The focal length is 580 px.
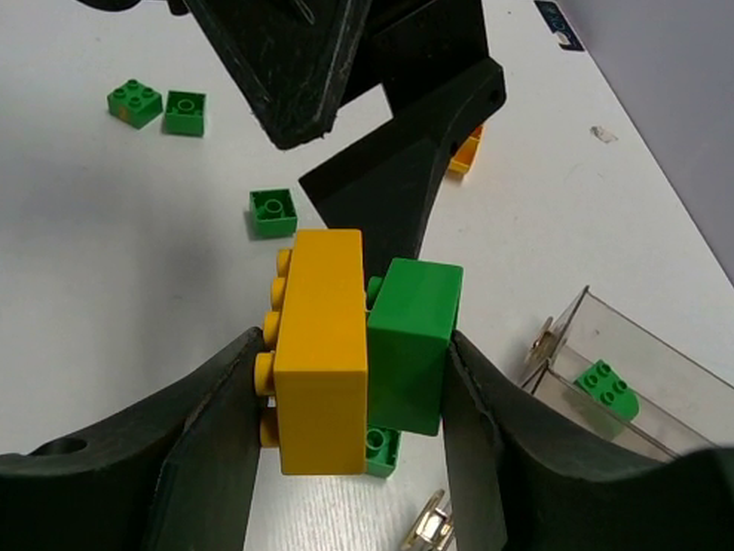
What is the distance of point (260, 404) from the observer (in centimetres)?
12.9

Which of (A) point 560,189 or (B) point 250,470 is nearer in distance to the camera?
(B) point 250,470

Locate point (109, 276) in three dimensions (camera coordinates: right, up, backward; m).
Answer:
(-0.182, -0.001, -0.415)

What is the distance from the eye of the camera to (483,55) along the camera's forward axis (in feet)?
0.82

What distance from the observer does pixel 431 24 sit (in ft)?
0.74

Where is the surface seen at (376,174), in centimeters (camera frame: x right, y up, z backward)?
(0.4, 4.0, -23.0)

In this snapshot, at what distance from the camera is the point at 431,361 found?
0.13 metres

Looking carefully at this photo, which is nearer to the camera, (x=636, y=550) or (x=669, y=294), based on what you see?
(x=636, y=550)

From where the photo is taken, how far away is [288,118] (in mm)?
135

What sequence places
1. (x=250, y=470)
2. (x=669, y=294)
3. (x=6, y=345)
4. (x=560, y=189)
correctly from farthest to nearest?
(x=560, y=189)
(x=669, y=294)
(x=6, y=345)
(x=250, y=470)

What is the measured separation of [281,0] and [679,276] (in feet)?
1.62

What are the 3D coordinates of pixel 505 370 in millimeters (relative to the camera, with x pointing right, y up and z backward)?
(104, -71, -433)

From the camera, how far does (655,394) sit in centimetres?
43.4

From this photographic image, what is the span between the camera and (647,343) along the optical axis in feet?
1.33

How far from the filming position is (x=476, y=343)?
442 millimetres

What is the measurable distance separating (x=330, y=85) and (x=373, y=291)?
1.98 inches

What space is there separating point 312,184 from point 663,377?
0.32 meters

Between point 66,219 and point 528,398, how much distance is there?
42.6cm

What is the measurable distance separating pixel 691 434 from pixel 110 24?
636 mm

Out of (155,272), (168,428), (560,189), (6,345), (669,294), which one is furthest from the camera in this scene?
(560,189)

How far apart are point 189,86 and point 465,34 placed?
0.38 m

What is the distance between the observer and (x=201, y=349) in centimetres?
39.6

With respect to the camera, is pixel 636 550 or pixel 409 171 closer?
pixel 636 550
